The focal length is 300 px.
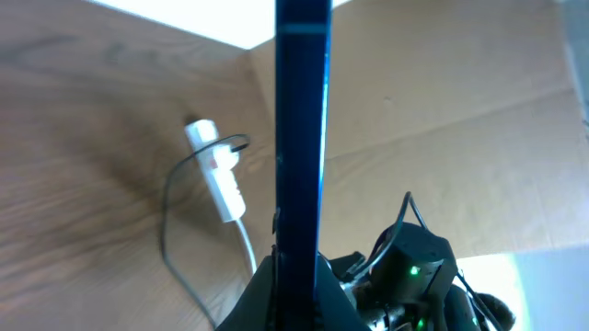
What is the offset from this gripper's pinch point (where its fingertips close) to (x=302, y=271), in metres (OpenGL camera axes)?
(0.002, 0.009, 0.026)

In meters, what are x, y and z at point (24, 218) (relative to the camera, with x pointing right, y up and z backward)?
(-0.275, -0.053, -0.299)

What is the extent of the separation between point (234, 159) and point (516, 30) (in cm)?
73.3

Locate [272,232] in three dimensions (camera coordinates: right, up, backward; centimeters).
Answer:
(-6.2, -17.2, -77.8)

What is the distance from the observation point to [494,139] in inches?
30.67

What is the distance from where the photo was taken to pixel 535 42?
704 millimetres

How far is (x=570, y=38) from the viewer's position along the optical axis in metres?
0.680

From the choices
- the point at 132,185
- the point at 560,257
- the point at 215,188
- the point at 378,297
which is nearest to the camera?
the point at 378,297

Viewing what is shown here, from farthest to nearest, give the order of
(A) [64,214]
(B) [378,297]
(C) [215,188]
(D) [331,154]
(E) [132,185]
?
(D) [331,154]
(C) [215,188]
(E) [132,185]
(A) [64,214]
(B) [378,297]

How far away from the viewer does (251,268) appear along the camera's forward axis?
0.646 meters

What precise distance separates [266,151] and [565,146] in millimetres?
767

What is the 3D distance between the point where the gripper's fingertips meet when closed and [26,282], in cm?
33.2

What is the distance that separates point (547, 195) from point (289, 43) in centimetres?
96.6

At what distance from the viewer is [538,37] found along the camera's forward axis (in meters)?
0.699

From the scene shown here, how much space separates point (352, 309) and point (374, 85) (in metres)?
0.866

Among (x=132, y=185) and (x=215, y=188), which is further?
(x=215, y=188)

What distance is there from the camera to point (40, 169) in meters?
0.324

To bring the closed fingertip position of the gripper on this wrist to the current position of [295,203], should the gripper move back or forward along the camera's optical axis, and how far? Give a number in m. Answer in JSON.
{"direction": "back", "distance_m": 0.030}

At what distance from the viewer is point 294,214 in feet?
0.215

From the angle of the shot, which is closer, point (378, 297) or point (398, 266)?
point (398, 266)

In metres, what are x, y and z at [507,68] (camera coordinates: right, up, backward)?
(0.523, 0.242, -0.734)

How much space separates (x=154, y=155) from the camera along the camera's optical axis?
479 millimetres

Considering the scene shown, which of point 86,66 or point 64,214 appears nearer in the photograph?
point 64,214

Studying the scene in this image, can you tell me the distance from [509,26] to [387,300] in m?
0.755

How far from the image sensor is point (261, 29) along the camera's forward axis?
2.768 ft

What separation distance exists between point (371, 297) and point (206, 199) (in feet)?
1.197

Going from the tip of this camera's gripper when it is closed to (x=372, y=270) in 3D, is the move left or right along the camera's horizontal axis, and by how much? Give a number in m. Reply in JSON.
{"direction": "right", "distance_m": 0.080}
